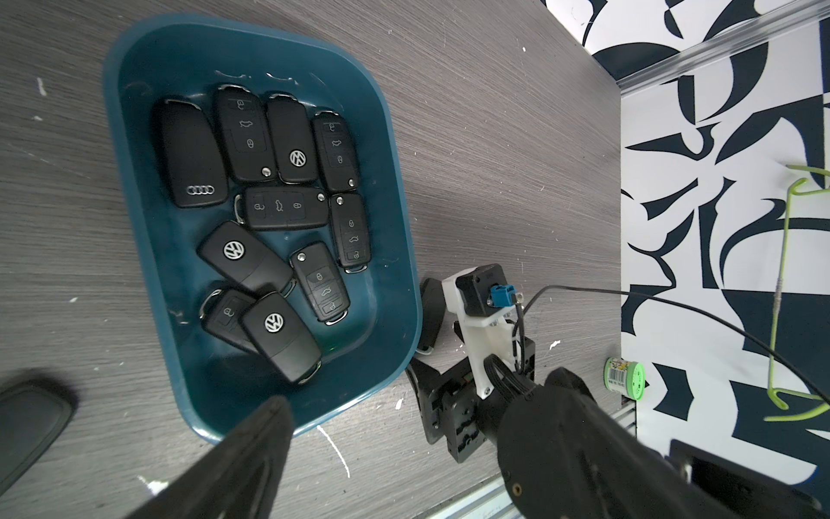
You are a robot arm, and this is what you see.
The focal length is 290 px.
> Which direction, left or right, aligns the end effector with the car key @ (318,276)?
That's left.
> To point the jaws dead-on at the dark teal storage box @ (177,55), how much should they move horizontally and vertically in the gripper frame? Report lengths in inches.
Shift 5.8in left and 4.2in up.
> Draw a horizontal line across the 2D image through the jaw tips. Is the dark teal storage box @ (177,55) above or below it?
The dark teal storage box @ (177,55) appears above the jaw tips in the 2D image.
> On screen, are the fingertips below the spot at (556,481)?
No.
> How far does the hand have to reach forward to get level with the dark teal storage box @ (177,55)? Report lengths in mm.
144mm.
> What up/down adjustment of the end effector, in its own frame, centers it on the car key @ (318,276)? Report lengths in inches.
The gripper should go 1.5in down.
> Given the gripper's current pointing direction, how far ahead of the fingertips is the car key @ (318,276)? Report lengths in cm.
14.4cm ahead.
